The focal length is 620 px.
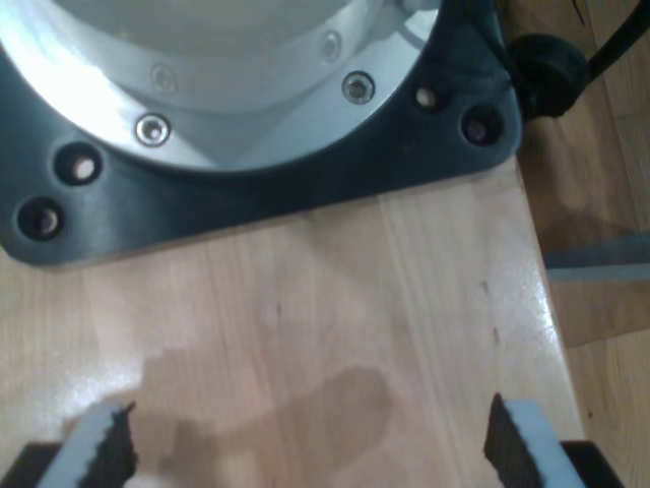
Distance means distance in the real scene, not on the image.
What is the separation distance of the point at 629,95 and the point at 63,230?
41.47 inches

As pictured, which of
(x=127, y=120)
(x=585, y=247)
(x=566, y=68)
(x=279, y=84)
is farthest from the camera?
(x=585, y=247)

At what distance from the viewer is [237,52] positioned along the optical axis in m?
0.097

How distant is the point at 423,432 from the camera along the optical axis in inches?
6.94

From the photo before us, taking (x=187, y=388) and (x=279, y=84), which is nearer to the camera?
(x=279, y=84)

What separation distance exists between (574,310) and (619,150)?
271 mm

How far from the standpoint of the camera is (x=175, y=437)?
0.559 ft

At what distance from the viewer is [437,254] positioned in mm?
179

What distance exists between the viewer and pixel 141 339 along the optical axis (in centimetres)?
17.1

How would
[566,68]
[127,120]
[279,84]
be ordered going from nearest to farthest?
[279,84], [127,120], [566,68]

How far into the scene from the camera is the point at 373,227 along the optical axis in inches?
7.01

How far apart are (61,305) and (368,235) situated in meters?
0.087

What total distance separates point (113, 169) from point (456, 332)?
103 millimetres

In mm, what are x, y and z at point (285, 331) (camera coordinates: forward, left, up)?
(174, 11, -23)

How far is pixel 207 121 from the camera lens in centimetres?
13.7

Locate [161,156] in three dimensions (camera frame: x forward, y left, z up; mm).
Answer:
(155, 41, 23)

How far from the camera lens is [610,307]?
993 millimetres

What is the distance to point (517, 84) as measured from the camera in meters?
0.176

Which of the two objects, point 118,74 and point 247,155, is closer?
point 118,74

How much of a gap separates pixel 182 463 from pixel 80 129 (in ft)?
0.301

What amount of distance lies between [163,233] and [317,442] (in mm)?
72

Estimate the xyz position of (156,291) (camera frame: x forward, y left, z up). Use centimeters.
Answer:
(17.2, 4.7, -1.2)
